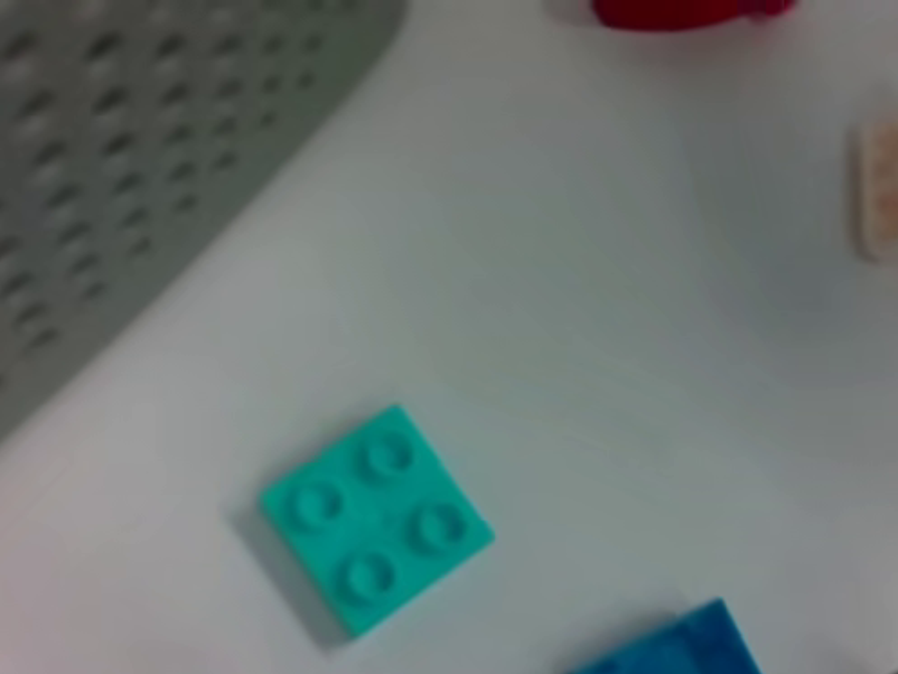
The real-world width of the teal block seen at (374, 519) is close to 1.2 in.
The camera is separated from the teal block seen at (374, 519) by 7.8 in.
